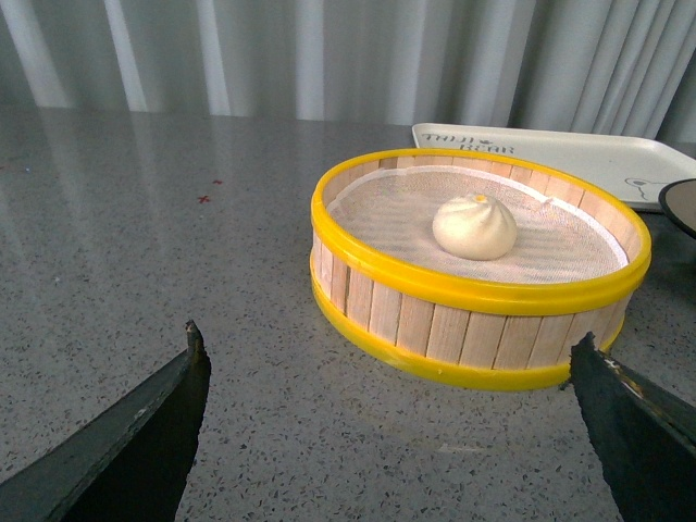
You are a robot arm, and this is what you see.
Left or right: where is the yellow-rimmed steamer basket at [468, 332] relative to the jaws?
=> right
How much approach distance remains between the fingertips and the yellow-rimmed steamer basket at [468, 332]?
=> about 3.7in
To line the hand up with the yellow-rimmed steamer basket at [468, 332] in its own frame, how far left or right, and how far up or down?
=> right by 2.0in, down by 2.6in
